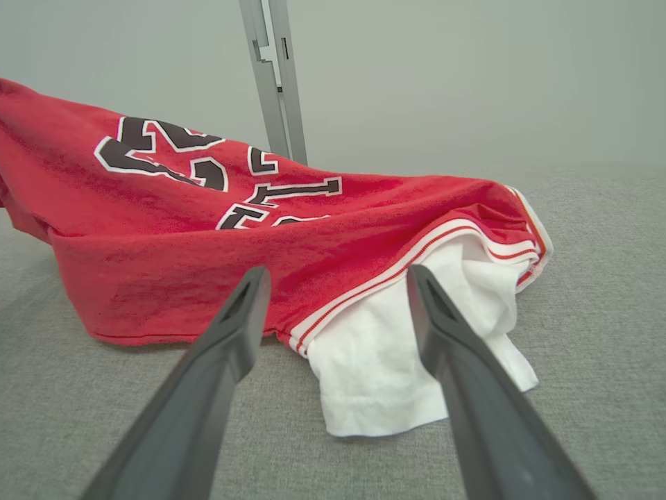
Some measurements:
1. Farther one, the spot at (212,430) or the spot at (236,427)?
spot at (236,427)
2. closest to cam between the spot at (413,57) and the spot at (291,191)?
spot at (291,191)
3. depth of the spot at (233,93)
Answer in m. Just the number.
0.676
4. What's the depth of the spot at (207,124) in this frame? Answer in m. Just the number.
0.712
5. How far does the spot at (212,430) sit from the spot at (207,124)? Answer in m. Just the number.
0.752
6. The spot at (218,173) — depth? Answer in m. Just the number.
0.234
